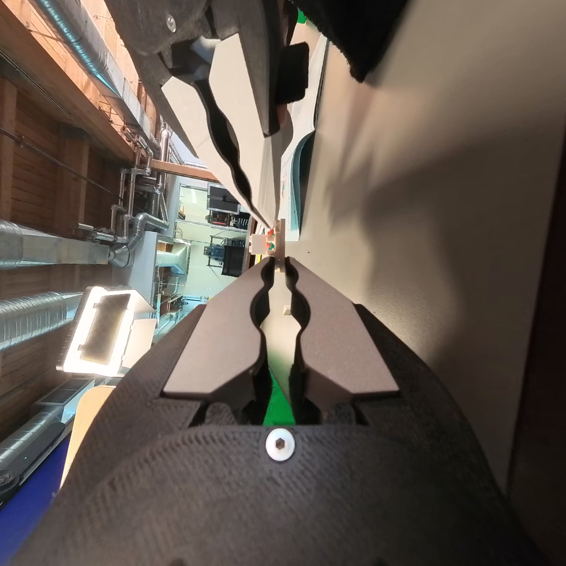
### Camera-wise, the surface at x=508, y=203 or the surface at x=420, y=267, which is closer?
surface at x=508, y=203

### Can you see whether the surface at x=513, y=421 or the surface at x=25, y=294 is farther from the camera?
surface at x=25, y=294

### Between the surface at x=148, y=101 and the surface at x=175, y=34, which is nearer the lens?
surface at x=175, y=34

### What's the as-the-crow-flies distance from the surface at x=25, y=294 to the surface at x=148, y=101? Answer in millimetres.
4256

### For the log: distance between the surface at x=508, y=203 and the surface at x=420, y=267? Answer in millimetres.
34

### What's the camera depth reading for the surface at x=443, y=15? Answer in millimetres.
100

